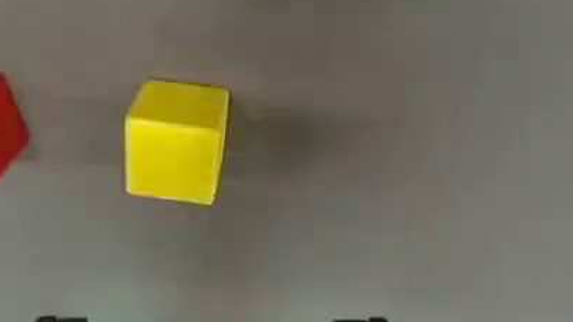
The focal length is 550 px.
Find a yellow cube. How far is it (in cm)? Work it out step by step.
Location: (177, 118)
Endpoints: (166, 198), (181, 83)
Apparent size = √((181 − 166)² + (198 − 83)²) = 116 px
Actual size ≈ 6.5 cm
Depth = focal length × actual size / apparent size = 550 × 6.5 / 116 = 30.8 cm
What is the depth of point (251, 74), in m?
0.316
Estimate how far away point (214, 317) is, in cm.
42.6
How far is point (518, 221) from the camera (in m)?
0.357
